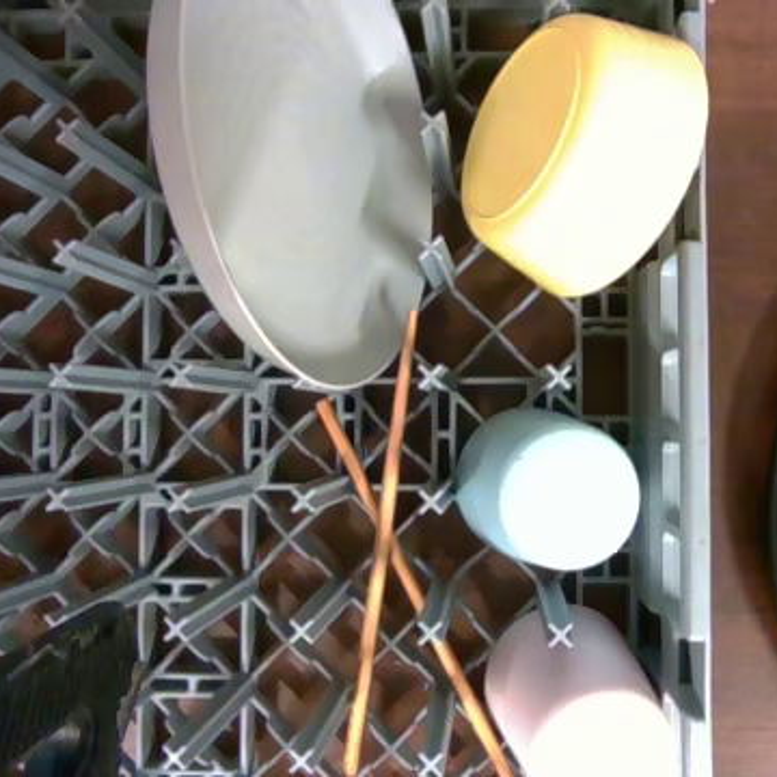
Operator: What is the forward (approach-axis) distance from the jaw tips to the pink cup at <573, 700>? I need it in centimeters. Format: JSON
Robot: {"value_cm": 11.9}
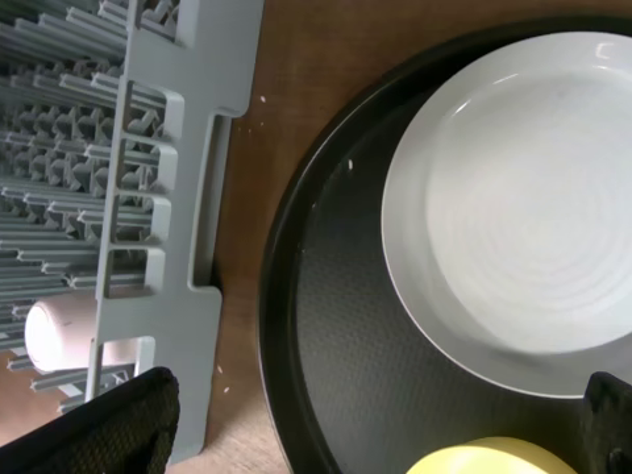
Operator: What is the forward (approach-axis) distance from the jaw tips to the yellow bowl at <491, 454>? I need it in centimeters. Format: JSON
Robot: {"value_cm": 7.6}
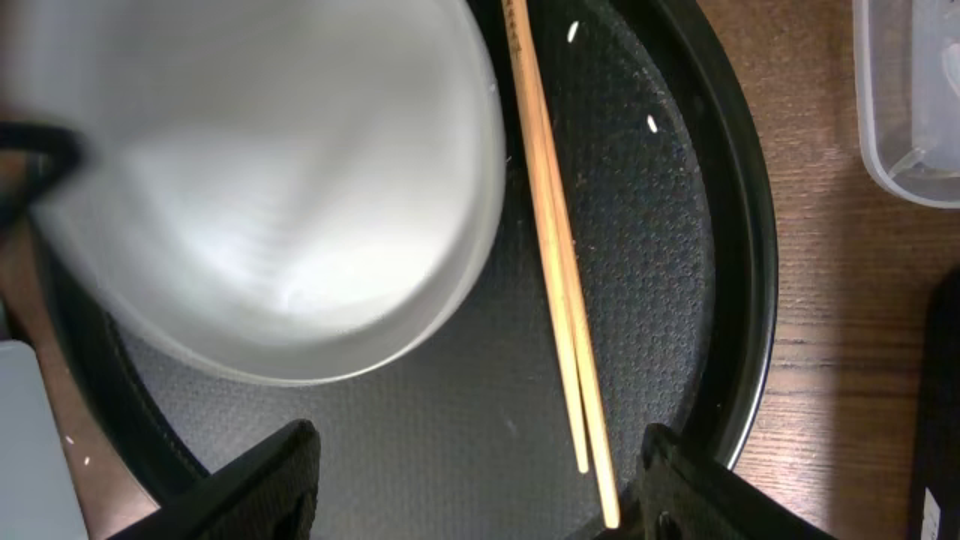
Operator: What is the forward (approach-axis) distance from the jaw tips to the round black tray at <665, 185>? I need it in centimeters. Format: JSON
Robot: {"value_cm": 10.1}
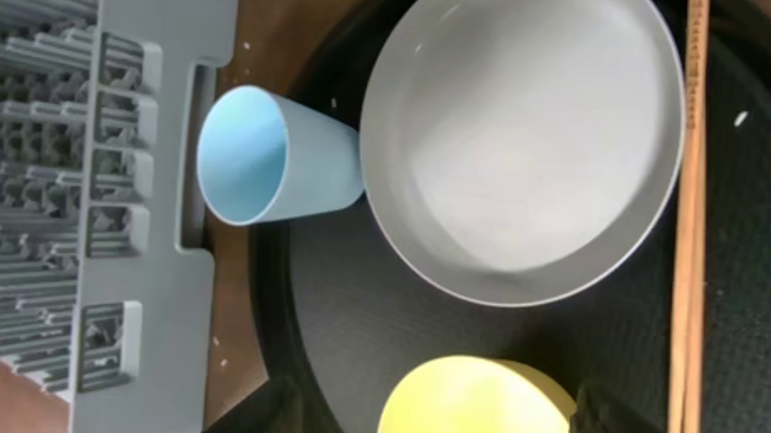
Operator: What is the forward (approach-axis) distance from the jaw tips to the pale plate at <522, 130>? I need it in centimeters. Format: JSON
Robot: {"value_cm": 22.1}
